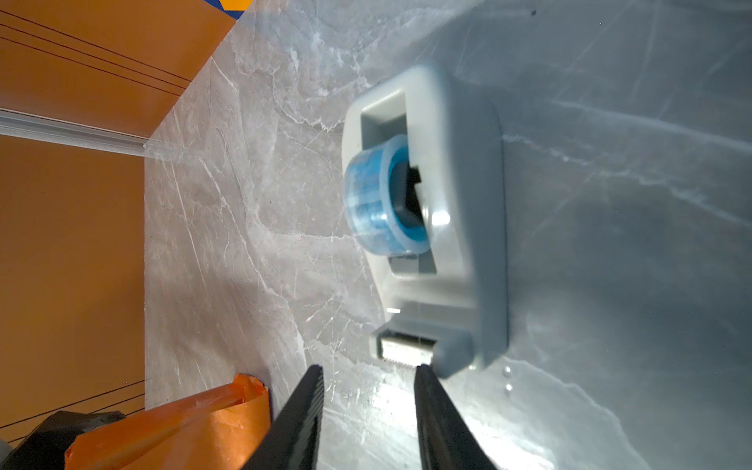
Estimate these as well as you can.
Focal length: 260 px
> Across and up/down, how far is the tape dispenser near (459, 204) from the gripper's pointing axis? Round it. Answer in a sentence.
In the gripper frame, pointing the fingers straight at the tape dispenser near (459, 204) calls for a shift of 3 cm to the right and 5 cm up.
